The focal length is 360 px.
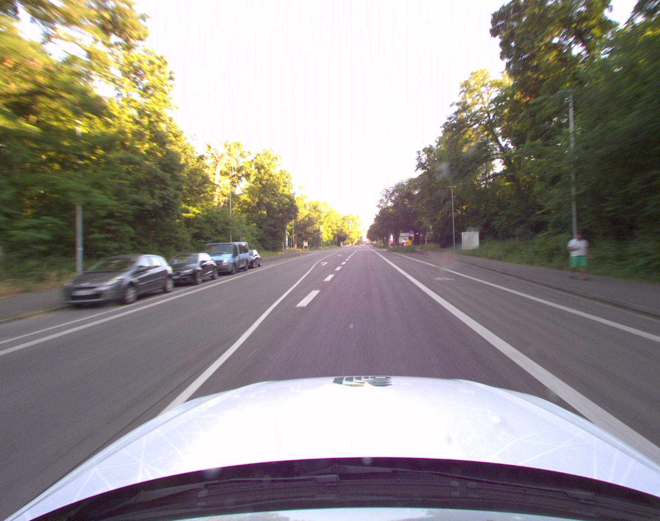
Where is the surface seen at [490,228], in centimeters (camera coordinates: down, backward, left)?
(-402, -4246, -2009)

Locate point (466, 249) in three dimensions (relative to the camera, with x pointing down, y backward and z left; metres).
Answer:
(-1.15, -36.15, -14.42)

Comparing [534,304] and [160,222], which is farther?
[160,222]

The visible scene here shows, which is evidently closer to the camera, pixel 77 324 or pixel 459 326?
pixel 459 326

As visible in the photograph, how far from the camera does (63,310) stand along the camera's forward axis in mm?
10565

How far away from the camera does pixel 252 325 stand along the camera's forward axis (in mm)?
6891

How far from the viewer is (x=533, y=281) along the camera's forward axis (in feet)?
43.0

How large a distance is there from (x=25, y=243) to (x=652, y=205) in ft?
82.6

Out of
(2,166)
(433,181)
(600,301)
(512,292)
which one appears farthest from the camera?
(433,181)

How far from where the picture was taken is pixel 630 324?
6.20 meters

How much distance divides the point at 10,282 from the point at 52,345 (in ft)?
33.0

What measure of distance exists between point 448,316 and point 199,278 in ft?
41.3

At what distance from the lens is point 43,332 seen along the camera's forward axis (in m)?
7.58

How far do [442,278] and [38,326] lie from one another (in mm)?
12664

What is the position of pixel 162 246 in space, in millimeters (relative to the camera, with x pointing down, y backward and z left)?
(-1185, -29701, 13324)

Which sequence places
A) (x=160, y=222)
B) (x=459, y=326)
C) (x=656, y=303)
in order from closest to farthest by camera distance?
(x=459, y=326)
(x=656, y=303)
(x=160, y=222)

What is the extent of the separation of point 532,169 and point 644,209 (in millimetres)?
4941

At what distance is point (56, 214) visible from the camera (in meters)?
18.7

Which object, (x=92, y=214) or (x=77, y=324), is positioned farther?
(x=92, y=214)

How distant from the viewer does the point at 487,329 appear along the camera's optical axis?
604 centimetres

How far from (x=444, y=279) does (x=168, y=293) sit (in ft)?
33.8

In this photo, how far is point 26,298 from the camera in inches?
491

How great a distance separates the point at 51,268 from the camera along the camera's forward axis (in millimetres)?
16517
